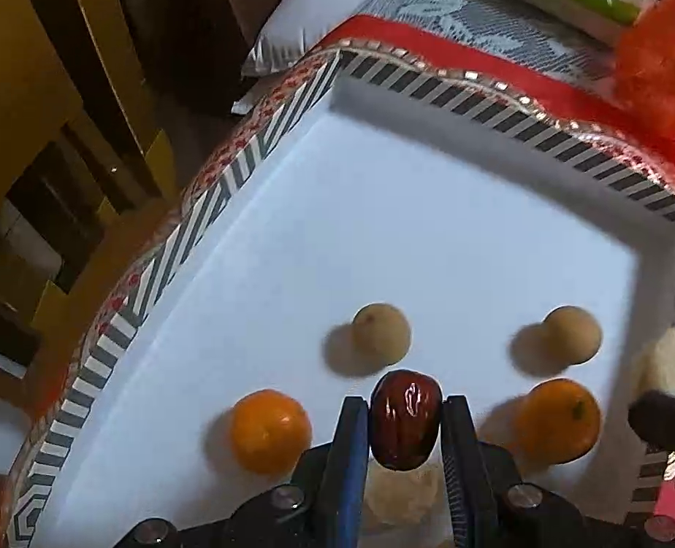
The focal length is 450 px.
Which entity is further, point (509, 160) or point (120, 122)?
point (120, 122)

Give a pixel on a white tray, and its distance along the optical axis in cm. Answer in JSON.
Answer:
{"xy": [445, 210], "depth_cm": 22.3}

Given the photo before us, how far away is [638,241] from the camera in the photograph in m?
0.21

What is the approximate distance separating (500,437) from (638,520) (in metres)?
0.07

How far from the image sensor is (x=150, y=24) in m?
0.61

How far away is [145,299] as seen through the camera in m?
0.17

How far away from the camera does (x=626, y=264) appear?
0.21m

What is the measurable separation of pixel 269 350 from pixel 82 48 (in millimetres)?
579

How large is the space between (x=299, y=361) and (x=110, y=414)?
91 mm

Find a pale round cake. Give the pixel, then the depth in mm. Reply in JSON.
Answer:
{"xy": [400, 495], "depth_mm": 145}

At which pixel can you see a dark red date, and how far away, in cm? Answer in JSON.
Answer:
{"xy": [404, 419], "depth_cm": 11.1}

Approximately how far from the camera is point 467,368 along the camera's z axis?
0.18 m

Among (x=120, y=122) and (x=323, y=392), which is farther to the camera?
(x=120, y=122)

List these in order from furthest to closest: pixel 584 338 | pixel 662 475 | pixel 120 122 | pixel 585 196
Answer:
pixel 120 122 → pixel 585 196 → pixel 584 338 → pixel 662 475

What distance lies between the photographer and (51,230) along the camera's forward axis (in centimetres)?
69.1

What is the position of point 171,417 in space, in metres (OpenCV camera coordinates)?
(-0.074, 0.060, 0.178)

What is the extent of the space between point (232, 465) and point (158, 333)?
0.223 feet

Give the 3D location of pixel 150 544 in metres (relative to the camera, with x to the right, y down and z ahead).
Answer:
(-0.036, 0.048, 0.065)

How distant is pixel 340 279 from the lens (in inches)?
8.11

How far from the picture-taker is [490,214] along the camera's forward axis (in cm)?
22.2
